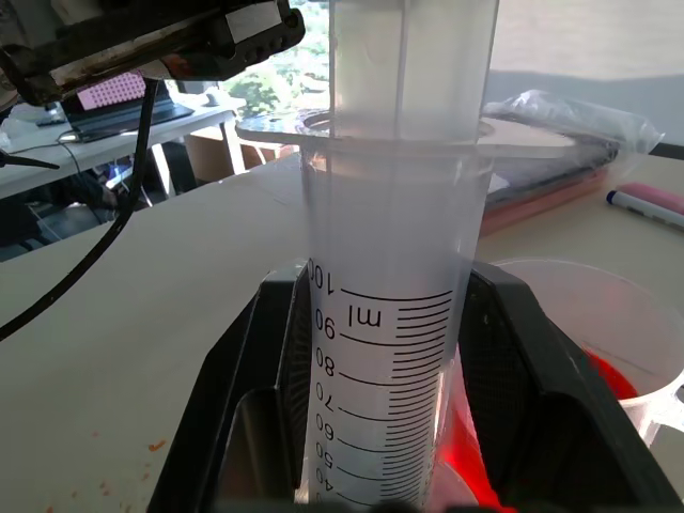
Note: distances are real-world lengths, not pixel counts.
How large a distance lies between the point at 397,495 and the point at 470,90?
0.288 ft

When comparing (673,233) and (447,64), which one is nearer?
(447,64)

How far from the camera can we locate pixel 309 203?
0.269 feet

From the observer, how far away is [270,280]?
83 millimetres

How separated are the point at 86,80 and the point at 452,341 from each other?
96mm

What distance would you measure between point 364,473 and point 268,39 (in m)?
0.111

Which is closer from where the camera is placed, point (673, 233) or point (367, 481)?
point (367, 481)

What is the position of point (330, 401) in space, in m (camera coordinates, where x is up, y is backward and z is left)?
(-0.031, -0.092, 0.001)

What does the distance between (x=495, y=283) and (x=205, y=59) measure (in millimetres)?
87

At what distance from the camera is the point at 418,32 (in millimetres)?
65

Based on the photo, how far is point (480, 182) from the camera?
7.6 centimetres

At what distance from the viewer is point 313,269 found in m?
0.086

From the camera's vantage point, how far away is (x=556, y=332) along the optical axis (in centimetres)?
6.7

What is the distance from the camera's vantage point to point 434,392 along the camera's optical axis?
3.54 inches

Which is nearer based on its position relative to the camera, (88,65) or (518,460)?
(518,460)

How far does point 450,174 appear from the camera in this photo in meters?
0.071

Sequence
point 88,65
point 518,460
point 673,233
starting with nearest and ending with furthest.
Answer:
1. point 518,460
2. point 88,65
3. point 673,233

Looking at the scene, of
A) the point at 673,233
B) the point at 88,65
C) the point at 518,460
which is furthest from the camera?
the point at 673,233

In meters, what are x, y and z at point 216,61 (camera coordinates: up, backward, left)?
(0.049, -0.105, 0.030)

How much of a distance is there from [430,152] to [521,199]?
41.2 cm

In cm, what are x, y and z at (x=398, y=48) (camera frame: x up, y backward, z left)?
(3.3, -6.6, -1.0)

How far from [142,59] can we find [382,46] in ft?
0.201

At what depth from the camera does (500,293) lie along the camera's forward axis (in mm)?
77
